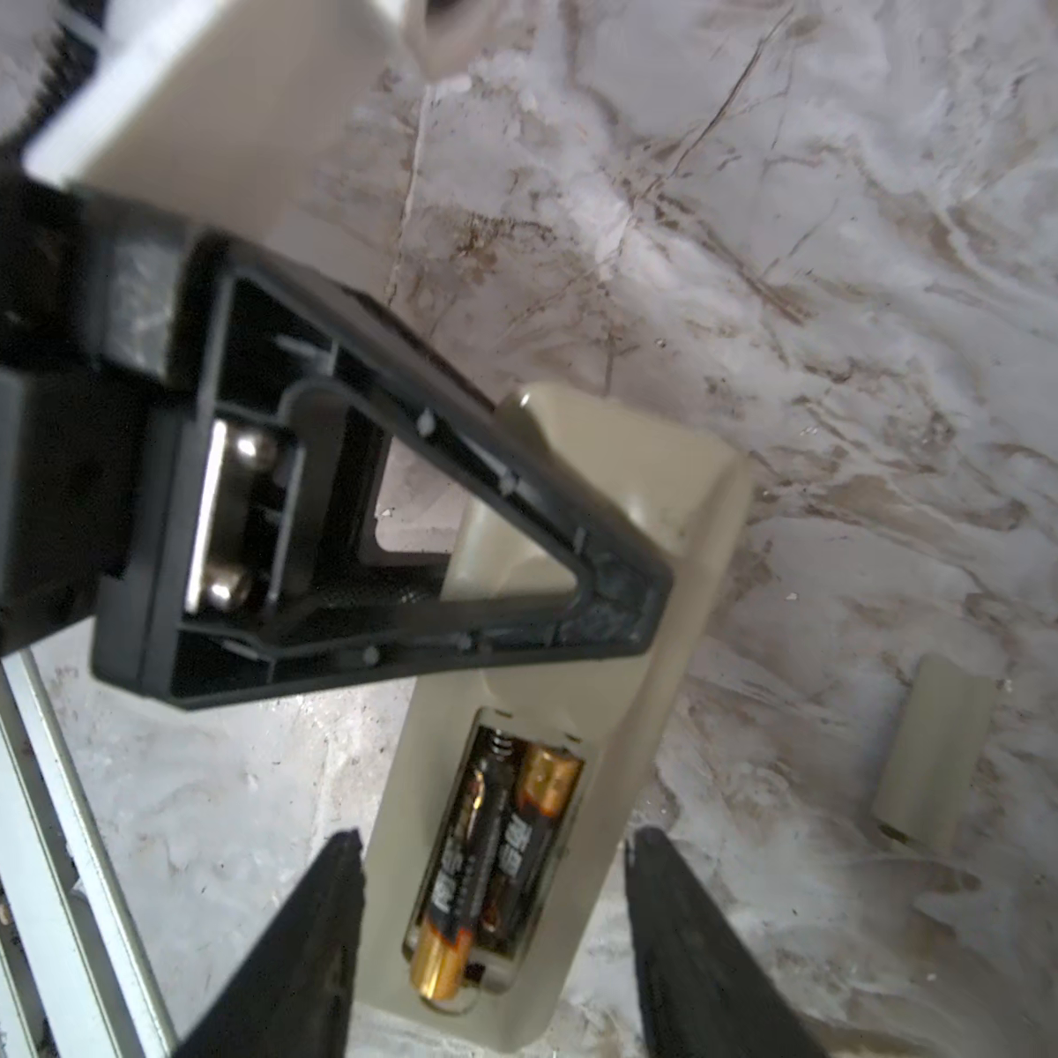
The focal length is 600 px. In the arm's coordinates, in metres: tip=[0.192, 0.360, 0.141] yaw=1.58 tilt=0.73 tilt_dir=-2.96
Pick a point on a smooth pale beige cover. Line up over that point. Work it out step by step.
Smooth pale beige cover: pixel (595, 707)
Going straight down, the gripper lands at: (507, 830)
Error right in the picture ≈ 0.018 m
Error up in the picture ≈ 0.021 m
Picture right, in the arm's axes = (cos(yaw), sin(yaw)) = (cos(1.58), sin(1.58)) = (-0.009, 1.000)
Picture up, in the arm's axes = (-sin(yaw), cos(yaw)) = (-1.000, -0.009)
Move = error right × picture right + error up × picture up = 0.018 × (-0.009, 1.000) + 0.021 × (-1.000, -0.009) = (-0.021, 0.018) m
Goal = tip + move = (0.192, 0.360) + (-0.021, 0.018) = (0.171, 0.378) m
Length of the move = √((-0.021)² + 0.018²) = 0.028 m
Lined up to begin with (within 0.02 m)? 0.028 ≥ 0.02, so no
